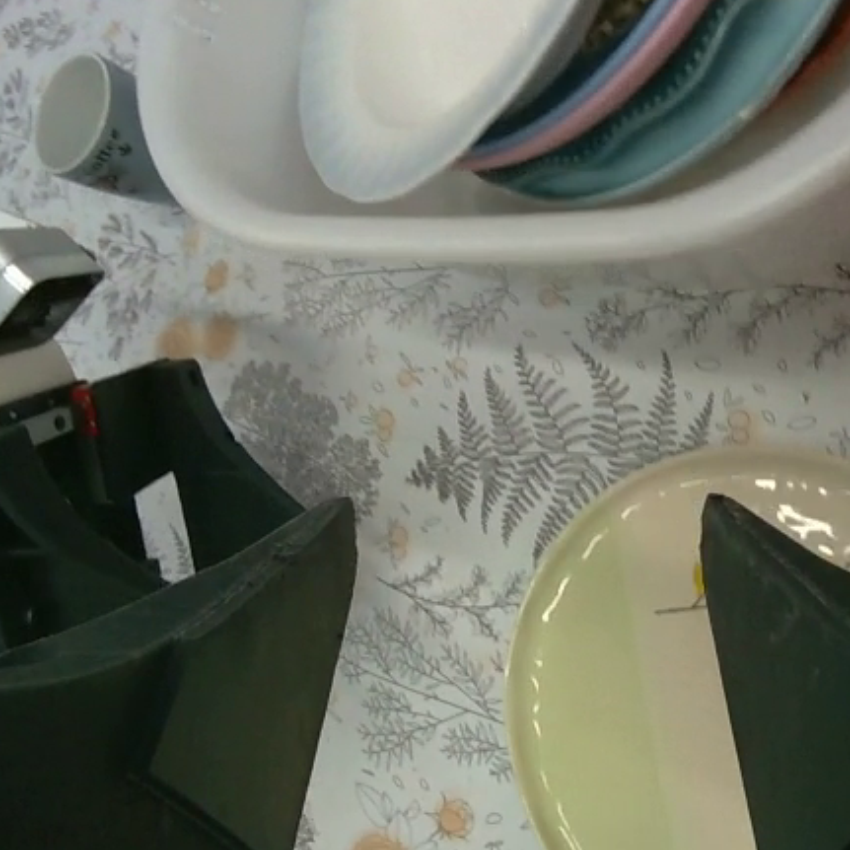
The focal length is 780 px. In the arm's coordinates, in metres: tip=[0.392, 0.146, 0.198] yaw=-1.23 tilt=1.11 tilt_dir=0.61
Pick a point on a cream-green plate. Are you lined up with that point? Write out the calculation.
Cream-green plate: at (620, 732)
Going straight down, the gripper lands at: (752, 532)
Gap right in the picture ≈ -0.058 m
Gap up in the picture ≈ -0.082 m
Picture right, in the arm's axes = (cos(yaw), sin(yaw)) = (cos(-1.23), sin(-1.23)) = (0.334, -0.942)
Picture up, in the arm's axes = (-sin(yaw), cos(yaw)) = (0.942, 0.334)
Move = gap right × picture right + gap up × picture up = -0.058 × (0.334, -0.942) + (-0.082) × (0.942, 0.334) = (-0.097, 0.027) m
New position = tip + move = (0.392, 0.146) + (-0.097, 0.027) = (0.295, 0.173) m
Distance to move = √((-0.097)² + 0.027²) = 0.101 m
Lined up (within 0.02 m)? 0.101 ≥ 0.02, so no
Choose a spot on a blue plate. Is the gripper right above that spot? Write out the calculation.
Blue plate: at (756, 38)
Going straight down, the gripper lands at: (752, 532)
Gap right in the picture ≈ 0.028 m
Gap up in the picture ≈ 0.157 m
Picture right, in the arm's axes = (cos(yaw), sin(yaw)) = (cos(-1.23), sin(-1.23)) = (0.334, -0.942)
Picture up, in the arm's axes = (-sin(yaw), cos(yaw)) = (0.942, 0.334)
Move = gap right × picture right + gap up × picture up = 0.028 × (0.334, -0.942) + 0.157 × (0.942, 0.334) = (0.157, 0.026) m
New position = tip + move = (0.392, 0.146) + (0.157, 0.026) = (0.549, 0.172) m
Distance to move = √(0.157² + 0.026²) = 0.159 m
Lined up (within 0.02 m)? 0.159 ≥ 0.02, so no
